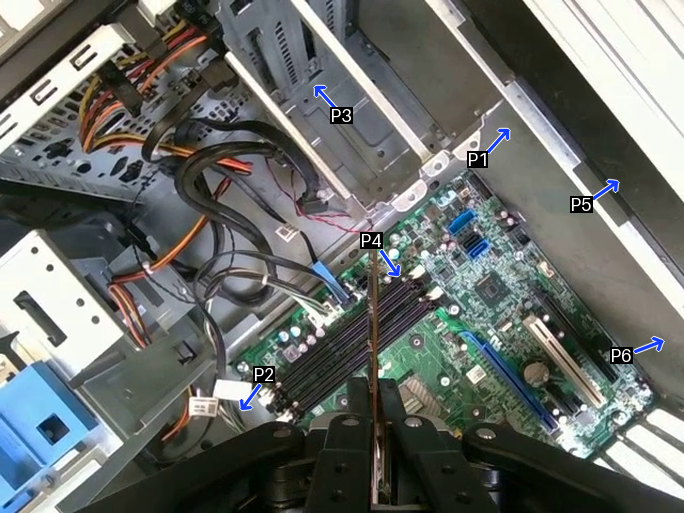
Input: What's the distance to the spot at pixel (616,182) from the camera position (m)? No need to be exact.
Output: About 0.17 metres.
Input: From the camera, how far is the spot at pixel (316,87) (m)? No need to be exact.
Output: About 0.34 metres.
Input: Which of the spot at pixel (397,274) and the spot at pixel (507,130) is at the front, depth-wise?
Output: The spot at pixel (507,130).
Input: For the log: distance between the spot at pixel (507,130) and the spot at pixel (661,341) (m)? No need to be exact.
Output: About 0.17 metres.
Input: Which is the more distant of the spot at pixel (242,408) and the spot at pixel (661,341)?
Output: The spot at pixel (242,408).
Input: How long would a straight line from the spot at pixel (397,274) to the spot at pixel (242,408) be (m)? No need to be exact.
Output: About 0.17 metres.
